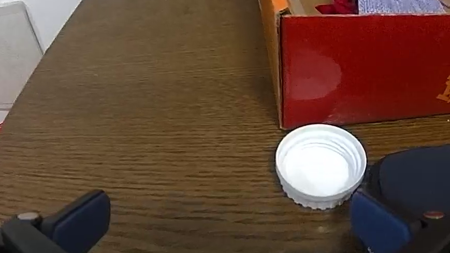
Question: From the viewpoint of someone facing the lens, which side is the dark blue pouch at pixel (437, 181) on when compared to the white lid at pixel (321, 166), right or left?
Answer: left

Question: From the viewpoint of someone facing the lens, which side is the dark blue pouch at pixel (437, 181) on when compared to the white lid at pixel (321, 166), right or left?
Answer: left

Question: If the red cardboard box at pixel (443, 73) were slid straight up to the top edge of the photo, would it still be in the left half?
Answer: no

Question: Assuming grippers parked at each side edge of the image and the closer one picks things up, will the left gripper pick up the red cardboard box at pixel (443, 73)?
Answer: no

